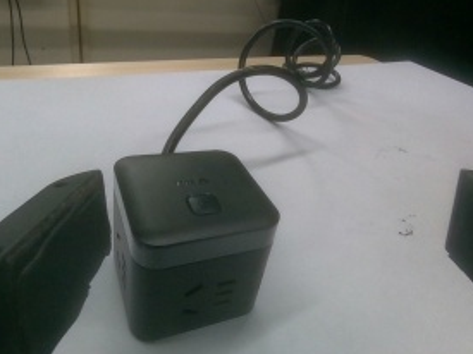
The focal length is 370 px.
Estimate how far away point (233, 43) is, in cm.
172.6
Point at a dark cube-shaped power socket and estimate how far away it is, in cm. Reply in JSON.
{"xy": [193, 234], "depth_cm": 13.5}
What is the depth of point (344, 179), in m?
0.29
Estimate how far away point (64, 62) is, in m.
1.38
